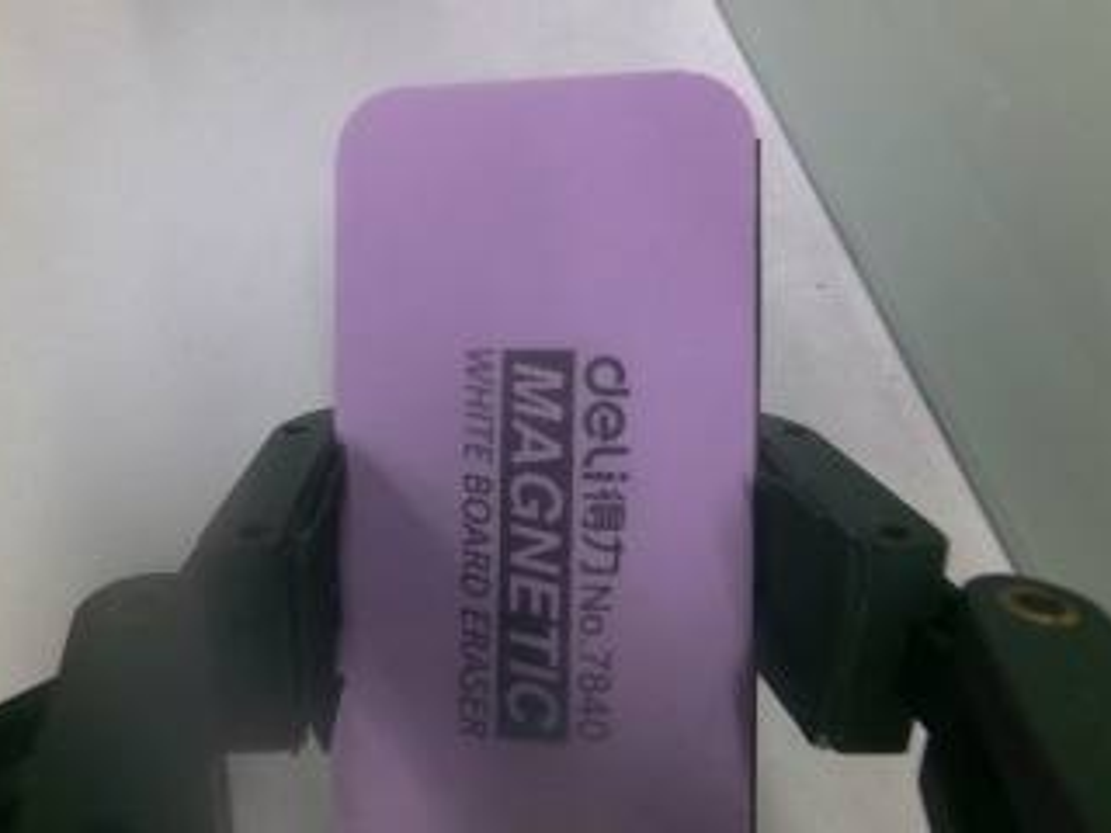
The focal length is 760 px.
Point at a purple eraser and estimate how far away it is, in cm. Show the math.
Location: (546, 199)
Endpoints: (350, 451), (756, 454)
Size in pixels = √((756 − 350)² + (454 − 451)²) = 406 px
Real size ≈ 4.5 cm
Depth = focal length × real size ÷ size in pixels = 760 × 4.5 ÷ 406 = 8.4 cm
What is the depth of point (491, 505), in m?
0.084
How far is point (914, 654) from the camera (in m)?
0.067
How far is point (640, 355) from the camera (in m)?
0.082
